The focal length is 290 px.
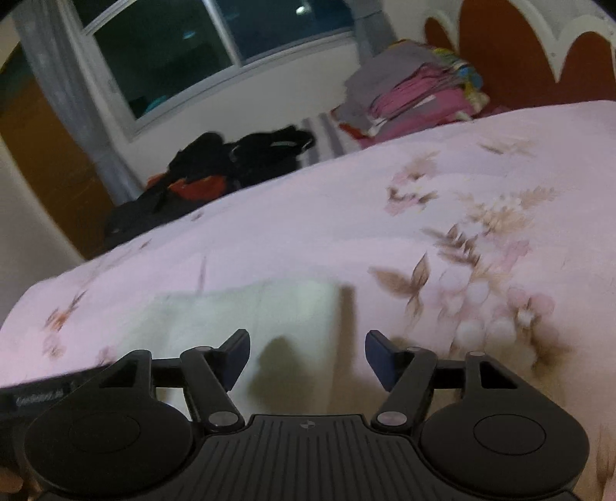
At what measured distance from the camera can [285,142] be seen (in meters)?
1.072

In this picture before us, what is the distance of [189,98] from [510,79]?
170.9cm

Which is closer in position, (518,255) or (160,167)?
(518,255)

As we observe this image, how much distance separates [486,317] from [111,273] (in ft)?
1.594

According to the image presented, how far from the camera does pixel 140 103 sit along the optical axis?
143.0cm

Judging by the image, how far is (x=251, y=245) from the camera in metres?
0.299

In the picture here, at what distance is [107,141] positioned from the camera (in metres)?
1.448

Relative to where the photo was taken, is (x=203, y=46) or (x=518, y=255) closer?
(x=518, y=255)

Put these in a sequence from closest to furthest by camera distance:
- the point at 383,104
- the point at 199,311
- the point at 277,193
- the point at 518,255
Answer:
1. the point at 518,255
2. the point at 199,311
3. the point at 277,193
4. the point at 383,104

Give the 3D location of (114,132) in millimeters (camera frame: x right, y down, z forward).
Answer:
(-1306, -907, 1461)

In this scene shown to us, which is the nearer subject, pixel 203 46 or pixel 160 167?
pixel 203 46

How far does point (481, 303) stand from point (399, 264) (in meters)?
0.075

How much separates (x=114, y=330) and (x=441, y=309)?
341 mm

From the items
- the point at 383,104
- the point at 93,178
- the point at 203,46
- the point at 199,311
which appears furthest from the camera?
the point at 93,178

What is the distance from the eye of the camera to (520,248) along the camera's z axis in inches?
7.18

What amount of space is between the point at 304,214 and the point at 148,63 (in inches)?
72.84

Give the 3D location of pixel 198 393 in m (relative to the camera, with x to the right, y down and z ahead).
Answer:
(-0.029, 0.034, 0.067)

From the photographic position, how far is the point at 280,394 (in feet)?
0.553

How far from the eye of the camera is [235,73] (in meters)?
1.390

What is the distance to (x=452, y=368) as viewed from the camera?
7.9 centimetres

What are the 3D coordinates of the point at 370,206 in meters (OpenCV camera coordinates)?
(0.064, -0.061, 0.281)

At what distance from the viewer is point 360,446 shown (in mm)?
49

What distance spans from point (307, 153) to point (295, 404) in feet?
3.627
